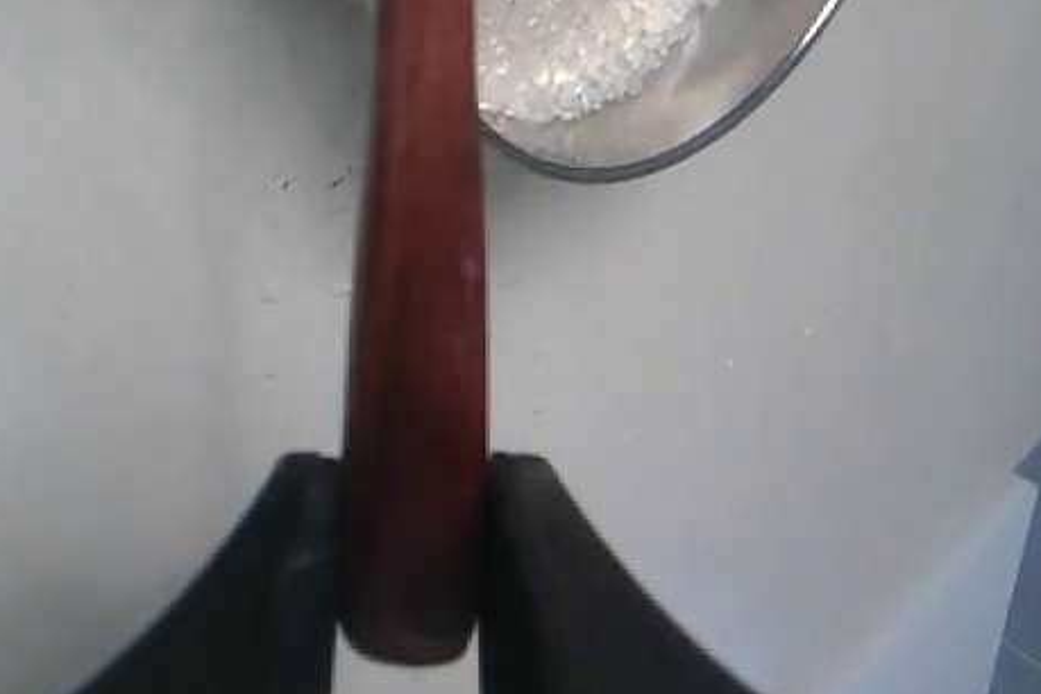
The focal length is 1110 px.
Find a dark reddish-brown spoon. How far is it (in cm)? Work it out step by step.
Location: (416, 441)
Edge pixels: (364, 201), (481, 201)
Size in pixels = 481 - 364 = 117 px
Actual size ~ 1.2 cm
Distance = focal length * actual size / size in pixels = 1110 * 1.2 / 117 = 11.4 cm
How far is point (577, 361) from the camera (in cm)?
35.8
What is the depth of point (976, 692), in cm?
94.1
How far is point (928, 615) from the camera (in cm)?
74.4
